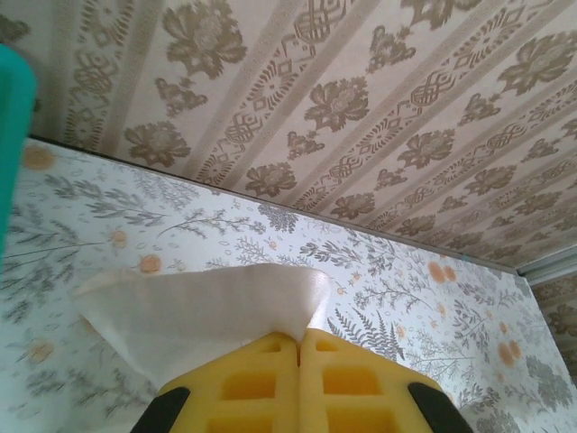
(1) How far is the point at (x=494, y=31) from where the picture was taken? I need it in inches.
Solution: 11.8 inches
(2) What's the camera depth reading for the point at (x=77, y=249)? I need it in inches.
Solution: 12.0 inches
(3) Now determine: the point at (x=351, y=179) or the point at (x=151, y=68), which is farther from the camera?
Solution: the point at (x=351, y=179)
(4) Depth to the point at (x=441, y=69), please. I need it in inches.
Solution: 13.0 inches
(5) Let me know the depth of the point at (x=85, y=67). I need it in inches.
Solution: 11.5 inches
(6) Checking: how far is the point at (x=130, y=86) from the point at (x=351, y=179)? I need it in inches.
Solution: 10.9 inches
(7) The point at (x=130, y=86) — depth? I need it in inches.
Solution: 12.3 inches
